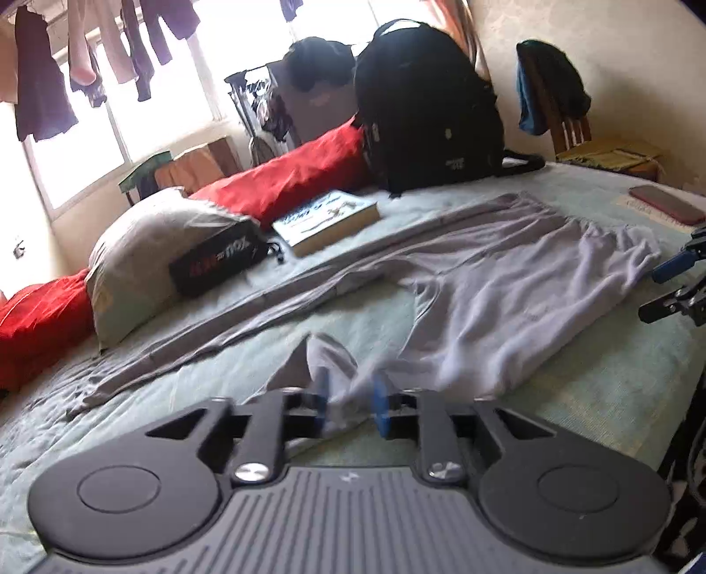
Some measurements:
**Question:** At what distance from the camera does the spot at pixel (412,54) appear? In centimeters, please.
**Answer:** It's 60.2 centimeters away.

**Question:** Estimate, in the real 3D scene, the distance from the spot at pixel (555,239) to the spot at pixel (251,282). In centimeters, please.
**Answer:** Around 47.1 centimeters, point to point.

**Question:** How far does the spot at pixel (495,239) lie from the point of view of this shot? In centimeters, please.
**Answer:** Around 38.1 centimeters.

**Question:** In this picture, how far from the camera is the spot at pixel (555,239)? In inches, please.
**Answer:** Depth: 13.5 inches.

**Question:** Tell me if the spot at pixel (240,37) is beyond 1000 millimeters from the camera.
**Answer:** Yep

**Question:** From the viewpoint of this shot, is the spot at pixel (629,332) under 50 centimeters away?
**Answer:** Yep

